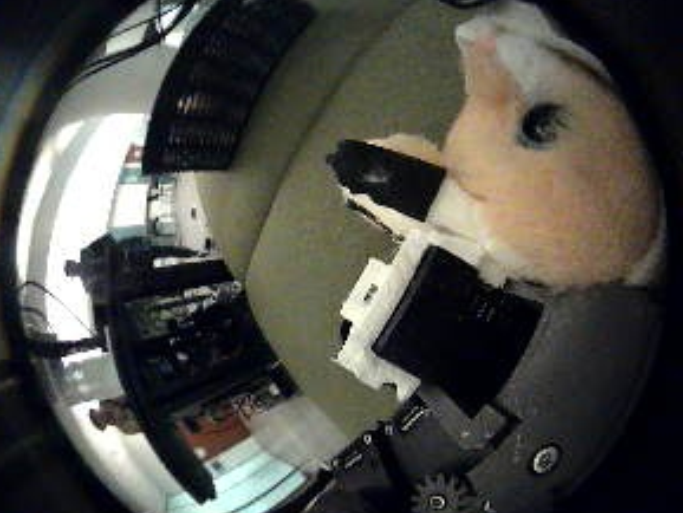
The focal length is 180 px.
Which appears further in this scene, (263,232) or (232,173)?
(232,173)

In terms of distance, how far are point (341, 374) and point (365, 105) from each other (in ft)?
0.87

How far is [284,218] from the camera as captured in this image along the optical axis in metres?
0.19

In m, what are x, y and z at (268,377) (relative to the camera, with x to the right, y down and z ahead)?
(-0.243, 0.397, 0.485)

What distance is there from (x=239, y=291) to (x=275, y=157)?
1.492ft

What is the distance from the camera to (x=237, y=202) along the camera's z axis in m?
0.26

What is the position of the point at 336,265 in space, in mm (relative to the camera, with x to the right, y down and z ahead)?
(-4, 8, 157)

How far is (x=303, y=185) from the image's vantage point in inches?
6.74

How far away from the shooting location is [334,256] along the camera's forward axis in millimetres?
157

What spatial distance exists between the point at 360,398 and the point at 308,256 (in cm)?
16.5

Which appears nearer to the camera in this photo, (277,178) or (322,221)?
(322,221)

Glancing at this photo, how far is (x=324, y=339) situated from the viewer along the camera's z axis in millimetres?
179

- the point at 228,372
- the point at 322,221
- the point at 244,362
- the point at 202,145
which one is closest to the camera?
the point at 322,221

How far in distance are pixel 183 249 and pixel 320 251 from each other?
7.163 feet

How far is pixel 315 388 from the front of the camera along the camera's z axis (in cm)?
21.1

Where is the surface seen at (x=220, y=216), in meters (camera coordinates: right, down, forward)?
(-0.244, -0.082, 0.312)

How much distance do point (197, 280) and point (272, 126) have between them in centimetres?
36.9

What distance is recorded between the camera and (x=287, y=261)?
20.0 centimetres

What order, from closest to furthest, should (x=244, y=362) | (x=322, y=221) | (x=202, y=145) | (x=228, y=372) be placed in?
(x=322, y=221), (x=202, y=145), (x=228, y=372), (x=244, y=362)

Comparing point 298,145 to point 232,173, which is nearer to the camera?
point 298,145

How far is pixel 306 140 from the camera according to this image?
0.539 feet

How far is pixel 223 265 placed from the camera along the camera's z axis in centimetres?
39.7

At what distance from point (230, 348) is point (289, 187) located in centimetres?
62.3
